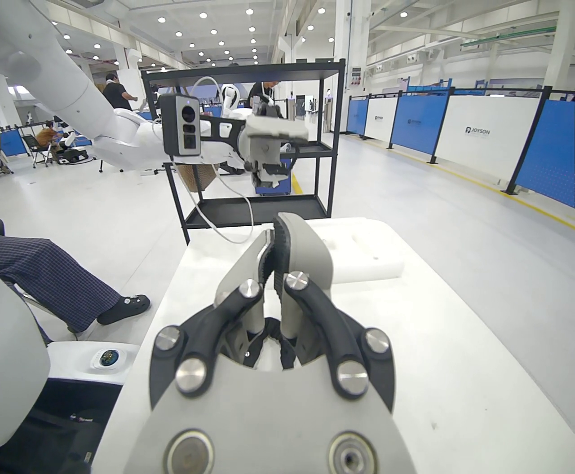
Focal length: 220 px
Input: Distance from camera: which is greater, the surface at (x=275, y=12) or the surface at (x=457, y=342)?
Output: surface at (x=275, y=12)
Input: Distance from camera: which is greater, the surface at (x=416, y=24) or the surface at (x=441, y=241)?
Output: surface at (x=416, y=24)
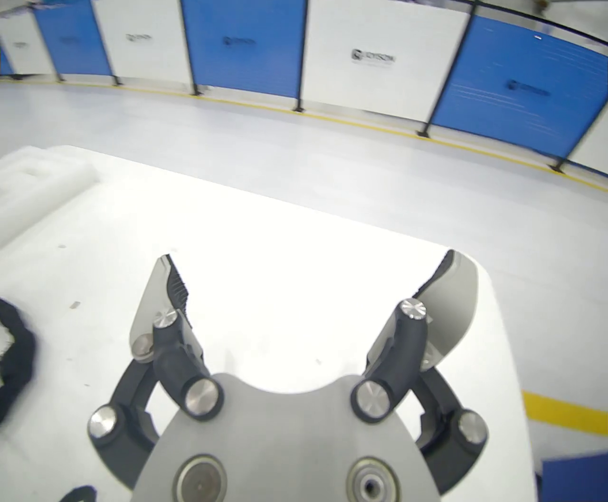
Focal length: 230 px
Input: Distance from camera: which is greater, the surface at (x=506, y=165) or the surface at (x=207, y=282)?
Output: surface at (x=506, y=165)
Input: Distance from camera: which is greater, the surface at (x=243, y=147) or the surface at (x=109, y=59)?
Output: surface at (x=109, y=59)
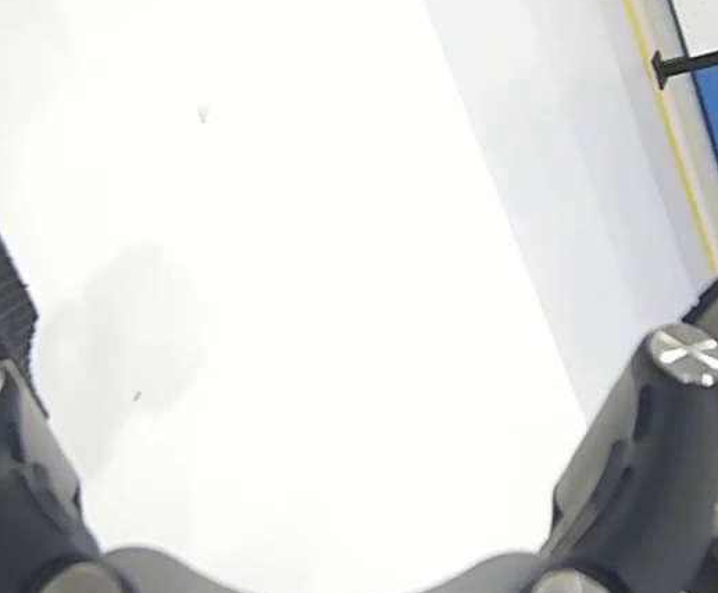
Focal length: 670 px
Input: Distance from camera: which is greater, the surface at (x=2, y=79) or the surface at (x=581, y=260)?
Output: surface at (x=581, y=260)
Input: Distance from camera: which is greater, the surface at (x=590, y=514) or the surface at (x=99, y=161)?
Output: surface at (x=99, y=161)
